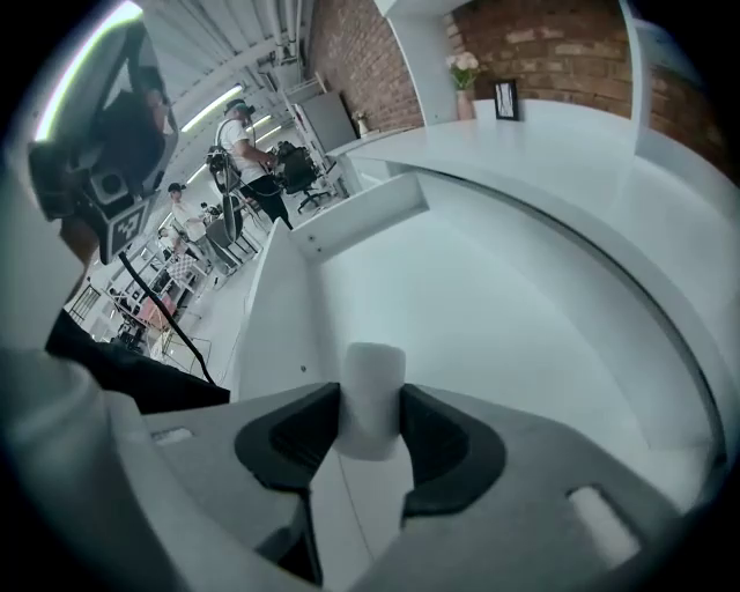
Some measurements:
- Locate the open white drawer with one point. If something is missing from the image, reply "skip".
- (497, 290)
